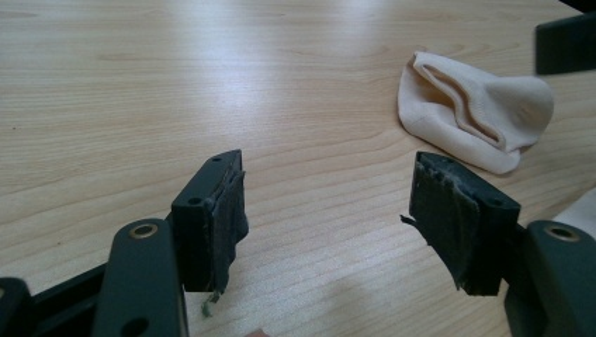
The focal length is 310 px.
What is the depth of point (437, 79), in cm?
20.6
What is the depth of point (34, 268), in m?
0.10
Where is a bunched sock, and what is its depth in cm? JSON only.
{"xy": [470, 111], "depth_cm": 19.9}
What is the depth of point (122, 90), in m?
0.17
